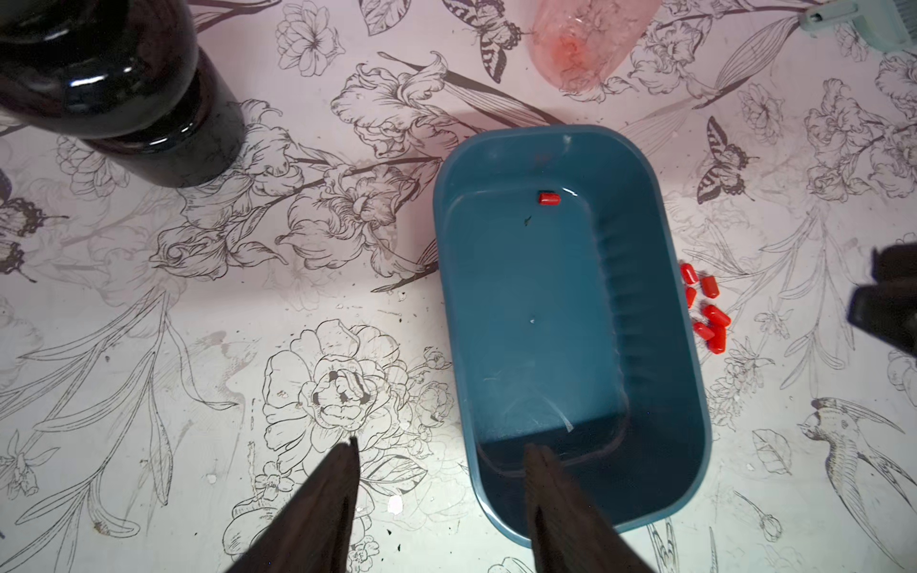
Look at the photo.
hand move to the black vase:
156 mm left, 101 mm up, 113 mm forward
